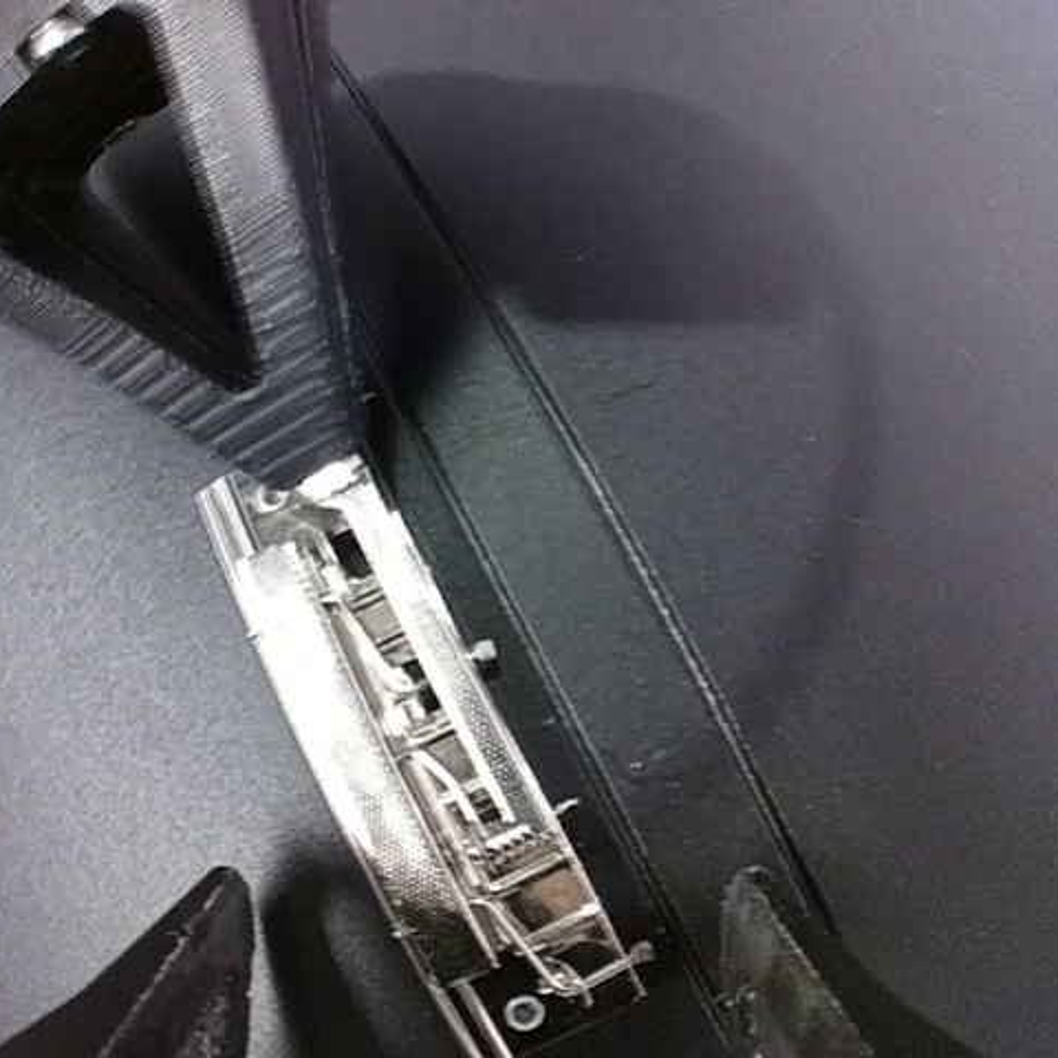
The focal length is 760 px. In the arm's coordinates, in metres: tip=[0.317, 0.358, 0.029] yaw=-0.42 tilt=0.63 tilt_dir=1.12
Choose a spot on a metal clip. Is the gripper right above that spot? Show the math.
Metal clip: pixel (441, 805)
Where the gripper would land: (488, 900)
Offset right in the picture ~ -0.007 m
Offset up in the picture ~ 0.015 m
Picture right, in the arm's axes = (cos(yaw), sin(yaw)) = (cos(-0.42), sin(-0.42)) = (0.913, -0.408)
Picture up, in the arm's axes = (-sin(yaw), cos(yaw)) = (0.408, 0.913)
Move = offset right * picture right + offset up * picture up = -0.007 * (0.913, -0.408) + 0.015 * (0.408, 0.913) = (0.000, 0.017) m
New position = tip + move = (0.317, 0.358) + (0.000, 0.017) = (0.317, 0.375) m
Length of the move = sqrt(0.000**2 + 0.017**2) = 0.017 m
Lined up (within 0.02 m)? 0.017 < 0.02, so yes
